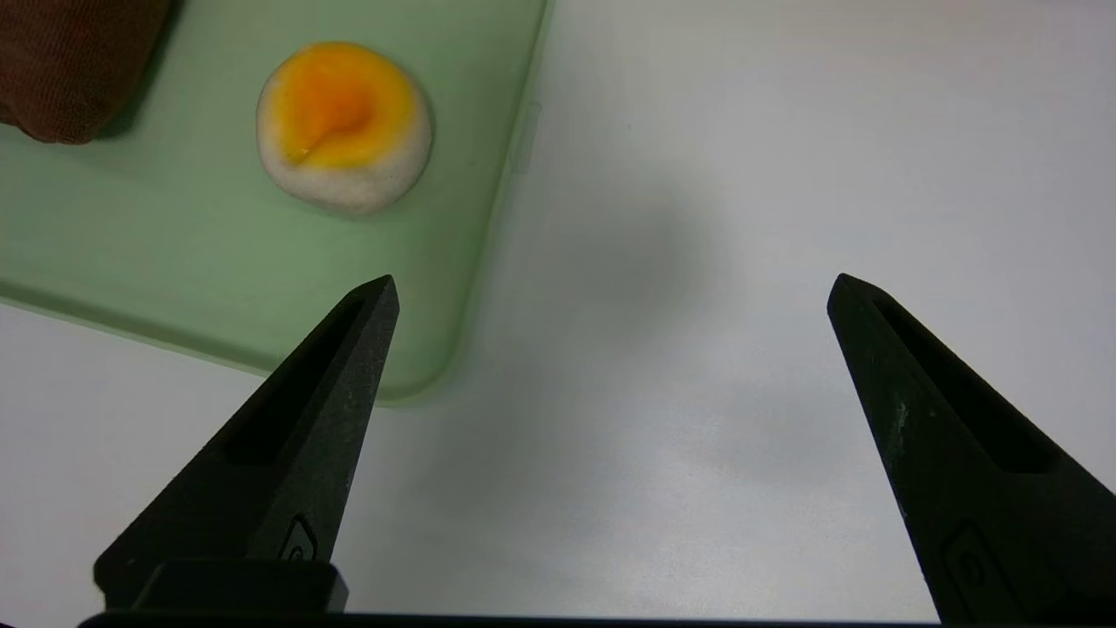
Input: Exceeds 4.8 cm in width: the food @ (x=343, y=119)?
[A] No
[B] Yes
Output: [B] Yes
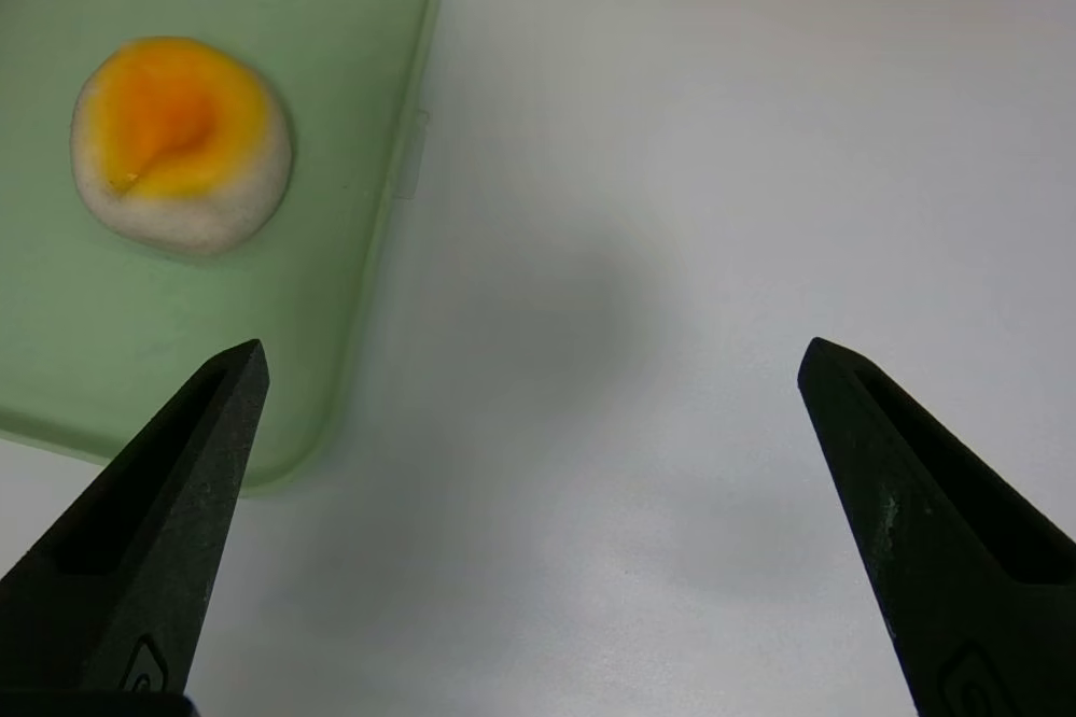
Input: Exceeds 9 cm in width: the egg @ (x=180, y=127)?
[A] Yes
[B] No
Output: [B] No
